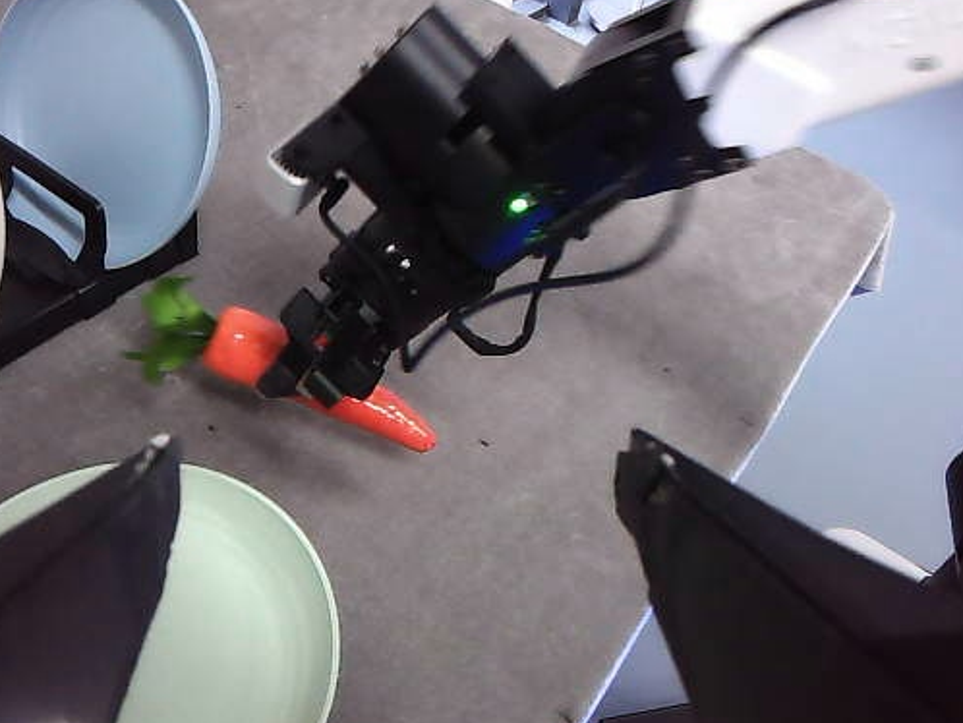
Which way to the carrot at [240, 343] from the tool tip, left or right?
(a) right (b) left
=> b
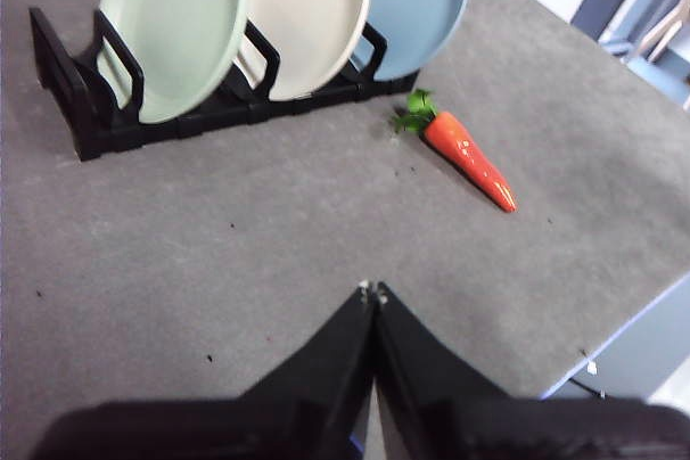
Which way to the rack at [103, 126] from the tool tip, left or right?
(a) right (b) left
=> b
